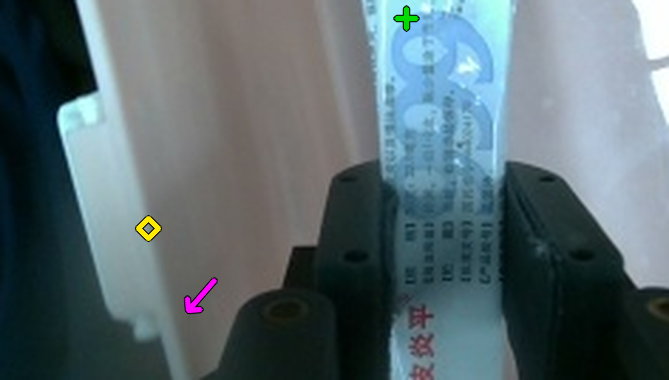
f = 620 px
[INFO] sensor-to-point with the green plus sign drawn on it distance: 3.5 inches.
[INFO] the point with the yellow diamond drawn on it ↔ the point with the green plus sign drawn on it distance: 2.1 inches.
